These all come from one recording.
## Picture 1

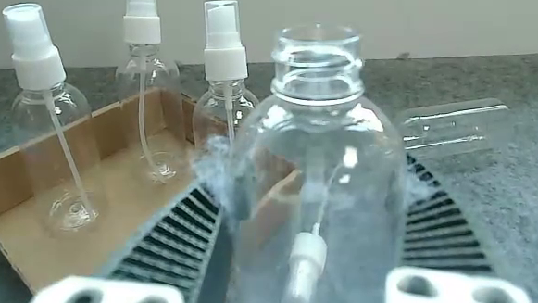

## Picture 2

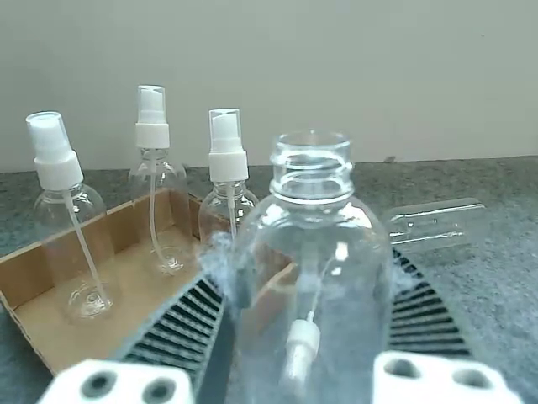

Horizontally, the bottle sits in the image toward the left.
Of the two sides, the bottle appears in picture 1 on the left.
